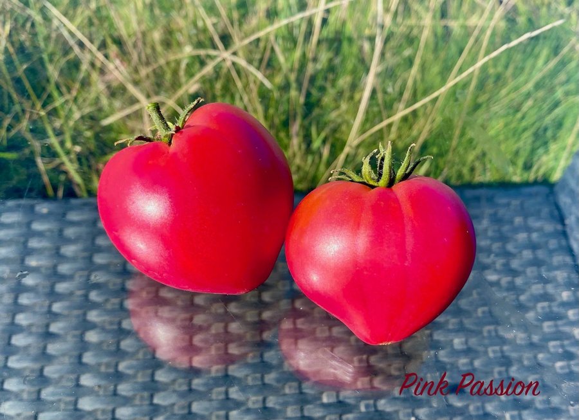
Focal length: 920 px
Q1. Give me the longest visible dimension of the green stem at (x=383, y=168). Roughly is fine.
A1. Estimated 50 mm.

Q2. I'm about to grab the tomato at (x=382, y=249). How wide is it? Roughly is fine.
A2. roughly 91 mm

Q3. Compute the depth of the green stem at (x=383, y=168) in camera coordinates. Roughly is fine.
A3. Around 448 mm.

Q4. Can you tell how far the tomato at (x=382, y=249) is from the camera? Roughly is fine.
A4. 423 mm from the camera.

